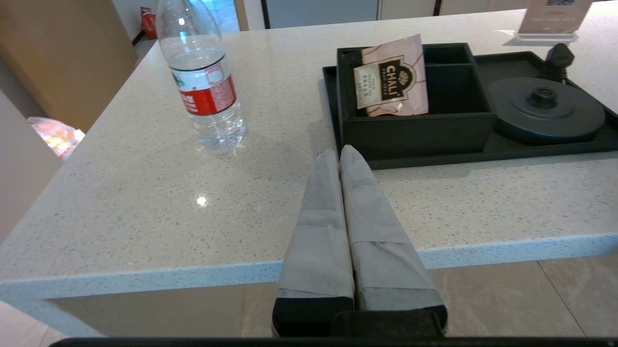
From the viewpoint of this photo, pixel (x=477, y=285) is 47.0 inches away.
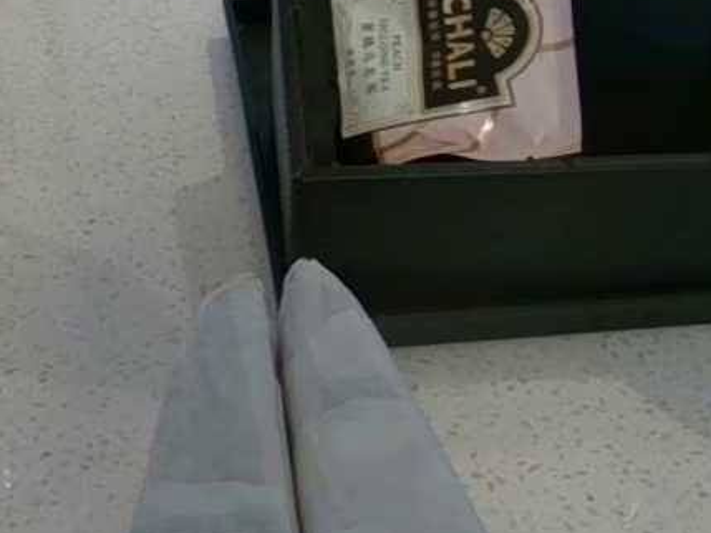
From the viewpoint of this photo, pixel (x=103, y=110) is 19.3 inches away.
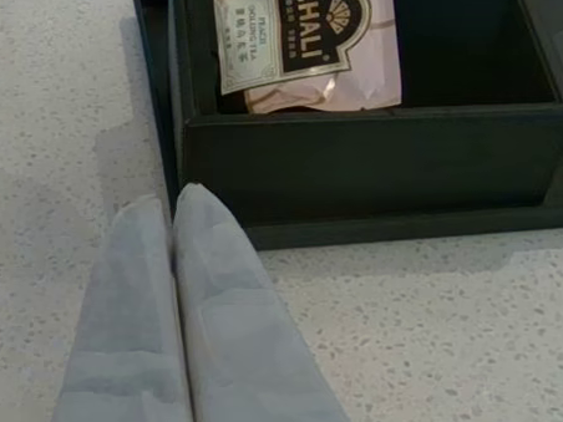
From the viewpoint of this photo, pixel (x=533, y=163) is 15.1 inches away.
